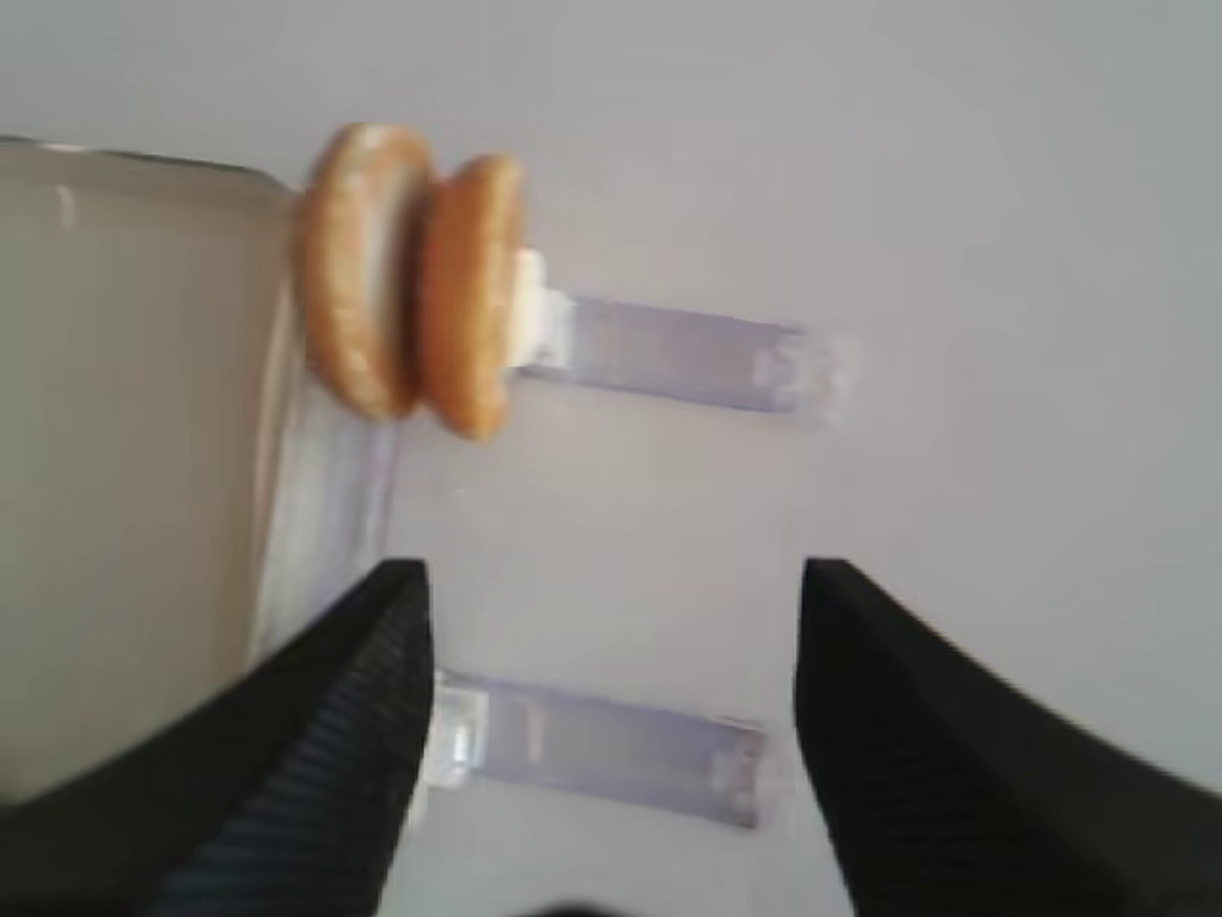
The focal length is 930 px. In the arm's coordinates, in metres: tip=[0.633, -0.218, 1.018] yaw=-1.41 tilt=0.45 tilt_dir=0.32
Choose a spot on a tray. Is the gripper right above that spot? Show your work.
Tray: at (115, 480)
Going straight down, the gripper lands at: (655, 538)
Error right in the picture: about -0.205 m
Error up in the picture: about 0.020 m
Picture right, in the arm's axes = (cos(yaw), sin(yaw)) = (cos(-1.41), sin(-1.41)) = (0.160, -0.987)
Picture up, in the arm's axes = (-sin(yaw), cos(yaw)) = (0.987, 0.160)
Move = error right * picture right + error up * picture up = -0.205 * (0.160, -0.987) + 0.020 * (0.987, 0.160) = (-0.013, 0.206) m
Target = tip + move = (0.633, -0.218) + (-0.013, 0.206) = (0.620, -0.012) m
Length of the move = sqrt((-0.013)^2 + 0.206^2) = 0.206 m
Lined up (within 0.02 m)? 0.206 >= 0.02, so no
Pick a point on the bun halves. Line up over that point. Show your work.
Bun halves: at (411, 277)
Going straight down, the gripper lands at: (655, 538)
Error right in the picture: about -0.074 m
Error up in the picture: about 0.083 m
Picture right, in the arm's axes = (cos(yaw), sin(yaw)) = (cos(-1.41), sin(-1.41)) = (0.160, -0.987)
Picture up, in the arm's axes = (-sin(yaw), cos(yaw)) = (0.987, 0.160)
Move = error right * picture right + error up * picture up = -0.074 * (0.160, -0.987) + 0.083 * (0.987, 0.160) = (0.070, 0.086) m
Target = tip + move = (0.633, -0.218) + (0.070, 0.086) = (0.703, -0.132) m
Length of the move = sqrt(0.070^2 + 0.086^2) = 0.111 m
Lined up already (within 0.02 m)? 0.111 >= 0.02, so no
